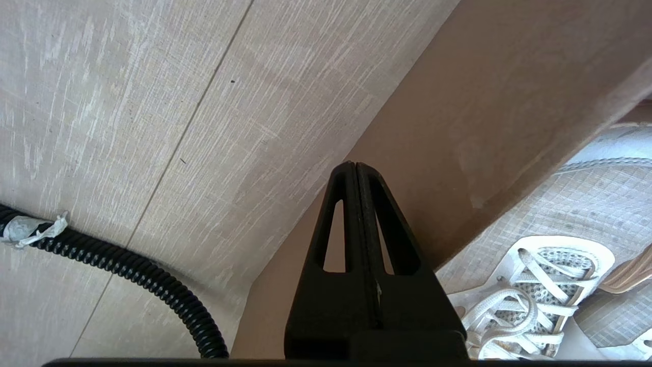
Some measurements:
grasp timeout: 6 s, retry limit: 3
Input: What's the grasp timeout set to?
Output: The grasp timeout is set to 6 s.
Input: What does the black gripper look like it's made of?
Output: It looks like it's made of black plastic.
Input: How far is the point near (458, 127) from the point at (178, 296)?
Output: It's about 30.2cm.
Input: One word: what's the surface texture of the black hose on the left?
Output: Ribbed
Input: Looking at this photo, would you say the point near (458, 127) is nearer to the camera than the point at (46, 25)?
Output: yes
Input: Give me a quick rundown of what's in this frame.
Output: A black gripper points at a brown panel-like surface, with light wood-look flooring and a black ribbed hose on the left and a white lace-up shoe at lower right.
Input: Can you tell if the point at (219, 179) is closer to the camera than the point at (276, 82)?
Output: no
